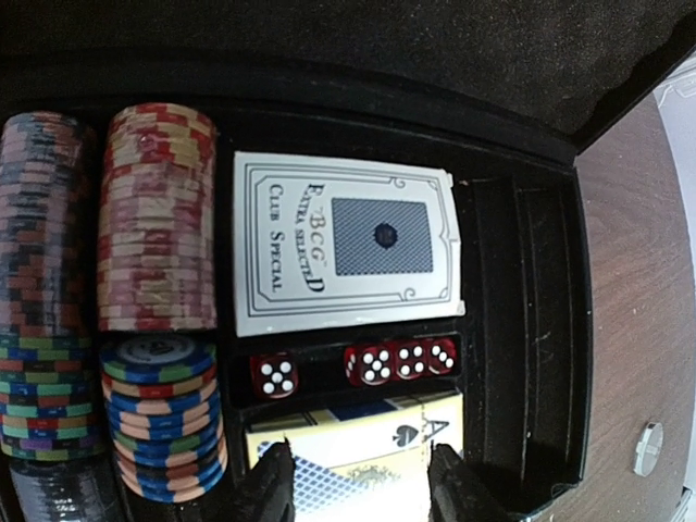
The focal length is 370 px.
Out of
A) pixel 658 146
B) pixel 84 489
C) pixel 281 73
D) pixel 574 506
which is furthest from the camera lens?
pixel 658 146

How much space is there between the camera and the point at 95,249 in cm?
9.8

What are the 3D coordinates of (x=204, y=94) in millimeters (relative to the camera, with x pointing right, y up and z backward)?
(-52, 60, -107)

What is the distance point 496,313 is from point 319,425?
0.357ft

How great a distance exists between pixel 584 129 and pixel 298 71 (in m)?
0.166

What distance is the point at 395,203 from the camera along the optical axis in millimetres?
139

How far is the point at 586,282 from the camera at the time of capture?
186 mm

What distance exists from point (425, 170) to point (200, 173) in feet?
0.298

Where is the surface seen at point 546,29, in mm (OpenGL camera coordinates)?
(79, 102, -117)

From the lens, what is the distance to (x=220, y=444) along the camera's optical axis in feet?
0.341

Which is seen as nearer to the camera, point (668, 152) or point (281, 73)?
point (281, 73)

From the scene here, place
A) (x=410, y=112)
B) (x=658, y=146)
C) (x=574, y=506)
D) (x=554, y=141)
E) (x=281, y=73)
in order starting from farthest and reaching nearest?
(x=658, y=146)
(x=574, y=506)
(x=554, y=141)
(x=410, y=112)
(x=281, y=73)

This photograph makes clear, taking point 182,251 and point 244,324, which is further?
point 244,324

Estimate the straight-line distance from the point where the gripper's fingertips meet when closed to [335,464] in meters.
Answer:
0.036

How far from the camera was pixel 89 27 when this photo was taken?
8.0cm

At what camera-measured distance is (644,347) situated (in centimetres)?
27.9

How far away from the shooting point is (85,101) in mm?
88

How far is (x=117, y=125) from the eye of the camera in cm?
9.1

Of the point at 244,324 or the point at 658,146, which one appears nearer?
the point at 244,324

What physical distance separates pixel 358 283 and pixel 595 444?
0.263m

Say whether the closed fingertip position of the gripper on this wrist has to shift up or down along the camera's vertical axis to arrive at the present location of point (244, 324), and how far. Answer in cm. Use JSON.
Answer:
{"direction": "up", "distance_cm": 3.6}

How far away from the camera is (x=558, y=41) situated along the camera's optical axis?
123 mm

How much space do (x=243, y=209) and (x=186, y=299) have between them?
0.127 ft

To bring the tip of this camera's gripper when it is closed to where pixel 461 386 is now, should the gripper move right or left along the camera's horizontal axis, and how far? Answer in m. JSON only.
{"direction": "right", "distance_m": 0.045}

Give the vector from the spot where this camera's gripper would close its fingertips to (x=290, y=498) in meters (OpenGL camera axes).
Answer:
(-0.021, -0.014, 0.000)

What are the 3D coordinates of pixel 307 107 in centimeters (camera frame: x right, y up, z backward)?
(-1.8, 5.9, -12.1)

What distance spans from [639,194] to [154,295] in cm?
41.8
